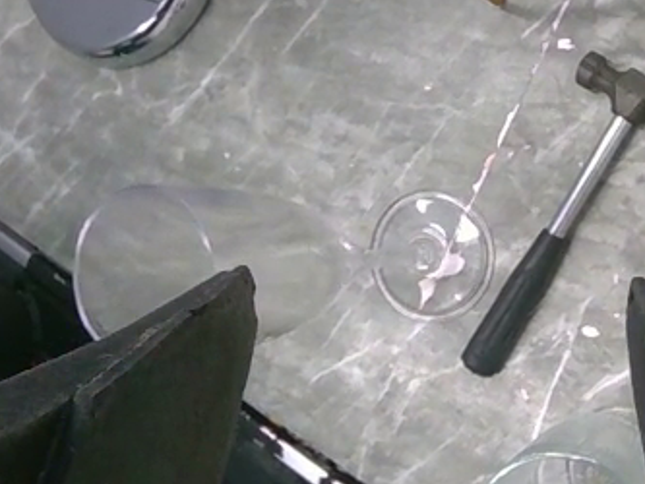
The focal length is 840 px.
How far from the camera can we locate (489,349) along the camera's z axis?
1.356 feet

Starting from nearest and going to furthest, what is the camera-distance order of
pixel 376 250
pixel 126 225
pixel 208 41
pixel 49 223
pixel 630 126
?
pixel 126 225, pixel 630 126, pixel 376 250, pixel 208 41, pixel 49 223

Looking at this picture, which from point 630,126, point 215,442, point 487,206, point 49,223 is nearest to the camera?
point 215,442

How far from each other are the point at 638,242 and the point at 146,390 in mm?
327

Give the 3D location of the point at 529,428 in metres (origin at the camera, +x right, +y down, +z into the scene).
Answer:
(0.103, 0.093, 0.414)

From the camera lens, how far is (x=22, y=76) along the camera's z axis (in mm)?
594

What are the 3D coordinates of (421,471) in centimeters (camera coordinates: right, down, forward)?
(5.3, 12.0, 44.5)

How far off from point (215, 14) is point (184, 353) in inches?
16.68

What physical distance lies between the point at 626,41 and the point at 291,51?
19.2 cm

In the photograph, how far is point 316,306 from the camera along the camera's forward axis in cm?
47.7

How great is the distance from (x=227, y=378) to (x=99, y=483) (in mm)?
45

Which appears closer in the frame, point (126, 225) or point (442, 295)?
point (126, 225)

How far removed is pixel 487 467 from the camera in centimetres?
42.6

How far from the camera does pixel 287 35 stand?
0.485m

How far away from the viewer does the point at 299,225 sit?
482 mm

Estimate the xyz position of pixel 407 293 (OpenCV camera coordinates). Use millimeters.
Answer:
(46, 27, 448)

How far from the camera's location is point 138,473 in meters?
0.105

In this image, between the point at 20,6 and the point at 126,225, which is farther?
the point at 20,6

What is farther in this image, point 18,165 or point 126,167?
point 18,165

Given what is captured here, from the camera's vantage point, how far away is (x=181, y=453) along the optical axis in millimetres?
118

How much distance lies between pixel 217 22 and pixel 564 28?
0.700 feet

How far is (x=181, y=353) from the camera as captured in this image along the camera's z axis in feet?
0.384

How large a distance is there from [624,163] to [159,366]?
0.327 metres
